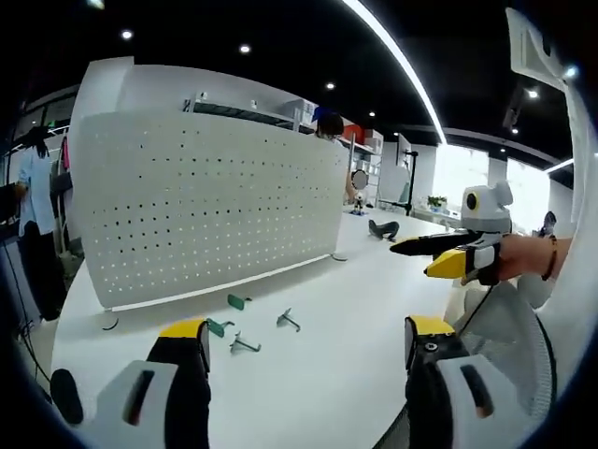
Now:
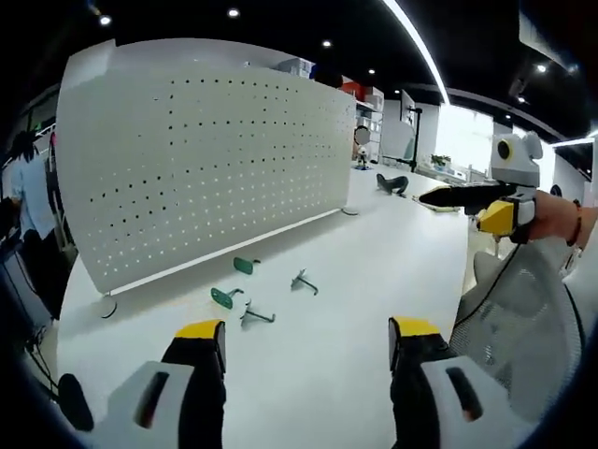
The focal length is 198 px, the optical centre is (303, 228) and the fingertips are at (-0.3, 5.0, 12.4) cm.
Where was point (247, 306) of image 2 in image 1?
[237, 336]
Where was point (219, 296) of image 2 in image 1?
[213, 325]
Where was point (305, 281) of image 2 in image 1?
[289, 319]
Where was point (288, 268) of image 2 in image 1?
[275, 307]
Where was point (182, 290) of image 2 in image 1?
[180, 316]
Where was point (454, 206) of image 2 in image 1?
[425, 254]
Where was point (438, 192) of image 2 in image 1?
[408, 242]
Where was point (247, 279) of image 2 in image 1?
[238, 313]
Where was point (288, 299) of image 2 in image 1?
[274, 334]
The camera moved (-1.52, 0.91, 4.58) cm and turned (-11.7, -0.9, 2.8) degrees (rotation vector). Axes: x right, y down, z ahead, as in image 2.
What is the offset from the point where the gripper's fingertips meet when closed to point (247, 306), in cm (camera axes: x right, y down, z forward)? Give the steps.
Same point in image 1: (237, 336)
Lens distortion: too large to triangulate
Depth by eye ≈ 25.5 cm
Right of the camera ≈ -7.8 cm
Down from the camera ≈ 10.8 cm
From the fingertips = (right, down, depth) - fingertips = (-7.8, 10.8, 25.5) - (-0.3, 5.0, 12.4) = (-7.5, 5.8, 13.1) cm
Is that point where the fingertips would close? no
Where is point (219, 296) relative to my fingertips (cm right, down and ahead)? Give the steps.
Same point in image 1: (213, 325)
Lens distortion: too large to triangulate
Depth by eye ≈ 26.4 cm
Right of the camera ≈ -12.6 cm
Down from the camera ≈ 10.0 cm
From the fingertips = (right, down, depth) - fingertips = (-12.6, 10.0, 26.4) - (-0.3, 5.0, 12.4) = (-12.3, 5.0, 14.0) cm
Is that point where the fingertips would close? no
